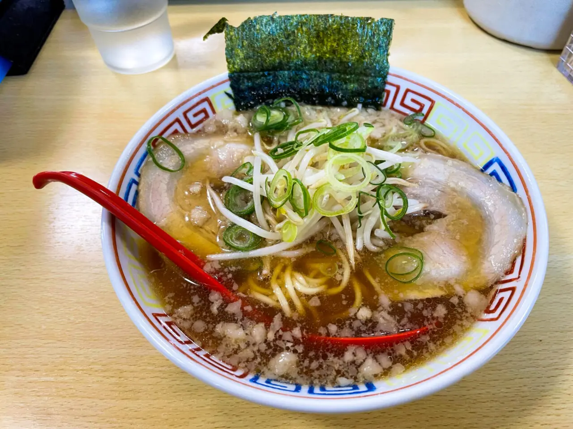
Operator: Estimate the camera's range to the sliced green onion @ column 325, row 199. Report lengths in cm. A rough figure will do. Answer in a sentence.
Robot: The estimated depth of the sliced green onion @ column 325, row 199 from the camera is 25 cm.
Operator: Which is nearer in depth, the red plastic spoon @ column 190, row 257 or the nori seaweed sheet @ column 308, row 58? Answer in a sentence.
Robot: The red plastic spoon @ column 190, row 257 and the nori seaweed sheet @ column 308, row 58 differ in depth, and the closer of them is the red plastic spoon.
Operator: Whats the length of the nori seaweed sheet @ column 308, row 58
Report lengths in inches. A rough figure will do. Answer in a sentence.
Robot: At its longest, the nori seaweed sheet @ column 308, row 58 measures roughly 4 in.
